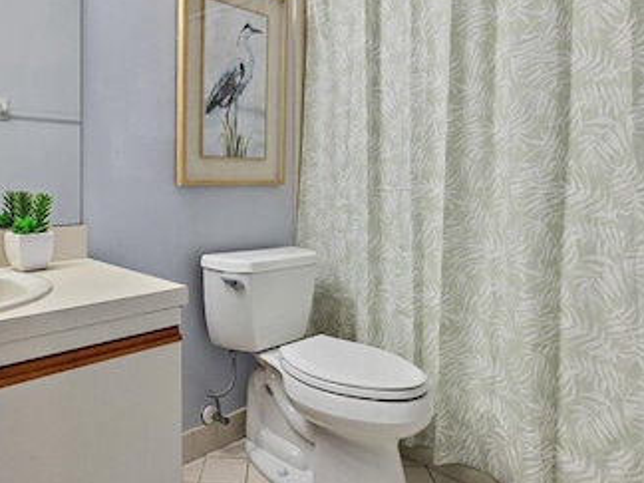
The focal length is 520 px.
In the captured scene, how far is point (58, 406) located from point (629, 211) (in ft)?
4.63

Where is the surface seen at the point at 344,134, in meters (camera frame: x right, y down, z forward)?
(0.07, -0.43, 2.04)

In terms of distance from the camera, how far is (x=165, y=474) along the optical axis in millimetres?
1109

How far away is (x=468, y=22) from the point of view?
5.54 ft

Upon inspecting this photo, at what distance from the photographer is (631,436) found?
1536 mm

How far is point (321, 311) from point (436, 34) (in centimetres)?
113

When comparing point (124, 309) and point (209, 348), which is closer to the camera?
point (124, 309)

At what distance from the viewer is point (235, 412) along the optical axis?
80.5 inches

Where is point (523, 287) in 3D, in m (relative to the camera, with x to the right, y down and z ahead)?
(0.56, 0.12, 1.63)

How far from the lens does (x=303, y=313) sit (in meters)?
1.92

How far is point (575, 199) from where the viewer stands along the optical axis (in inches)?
60.8

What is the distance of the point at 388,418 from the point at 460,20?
1.22m

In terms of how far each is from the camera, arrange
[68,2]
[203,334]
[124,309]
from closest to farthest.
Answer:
[124,309], [68,2], [203,334]

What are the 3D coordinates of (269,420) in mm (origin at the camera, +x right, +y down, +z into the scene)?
(-209, 635, 1924)

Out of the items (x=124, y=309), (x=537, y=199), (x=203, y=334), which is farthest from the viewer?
(x=203, y=334)

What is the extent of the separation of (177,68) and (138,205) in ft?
1.61

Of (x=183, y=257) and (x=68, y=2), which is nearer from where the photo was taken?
(x=68, y=2)

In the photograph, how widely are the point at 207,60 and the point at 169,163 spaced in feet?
1.31

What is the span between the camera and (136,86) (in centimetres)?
157

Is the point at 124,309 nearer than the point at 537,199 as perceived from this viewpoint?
Yes

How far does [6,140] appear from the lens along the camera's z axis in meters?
1.27

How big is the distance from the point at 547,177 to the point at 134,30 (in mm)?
1322

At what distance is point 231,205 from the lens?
1935mm
